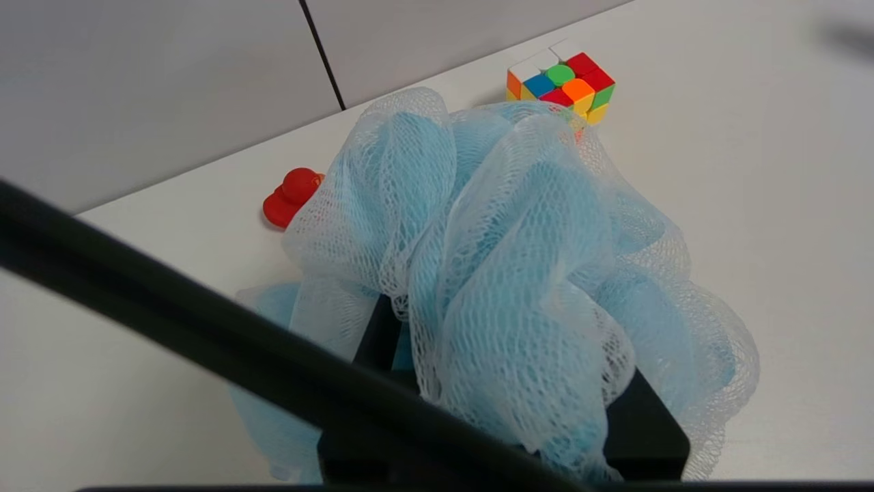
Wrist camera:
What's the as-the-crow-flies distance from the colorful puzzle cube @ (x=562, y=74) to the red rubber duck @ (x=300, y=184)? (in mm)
211 mm.
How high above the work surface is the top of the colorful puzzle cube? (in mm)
58 mm.
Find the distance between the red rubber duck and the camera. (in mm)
336 mm.
